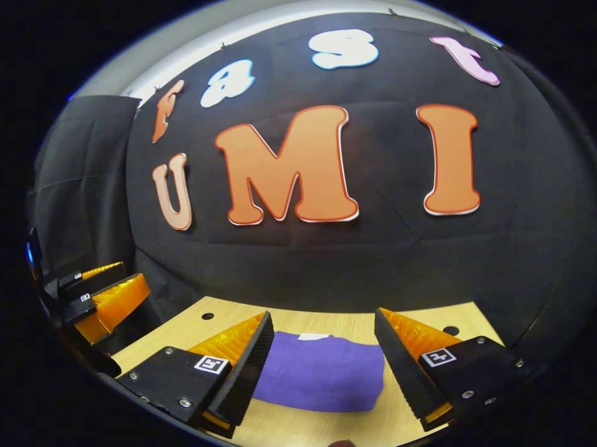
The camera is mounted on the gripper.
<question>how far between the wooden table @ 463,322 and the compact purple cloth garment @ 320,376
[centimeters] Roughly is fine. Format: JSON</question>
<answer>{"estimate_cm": 47}</answer>
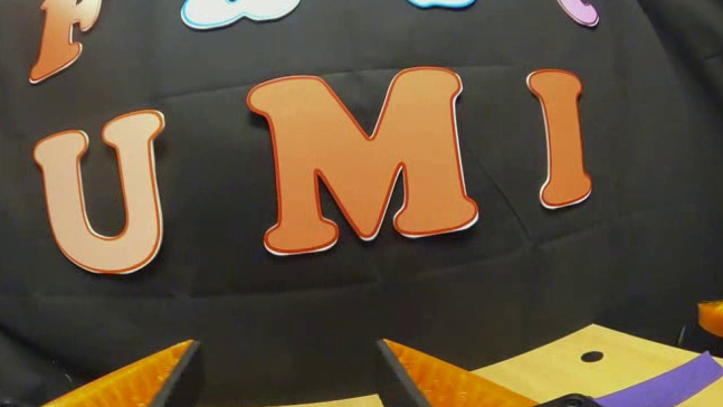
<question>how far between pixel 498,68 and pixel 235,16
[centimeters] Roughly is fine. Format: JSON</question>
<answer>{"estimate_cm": 53}</answer>
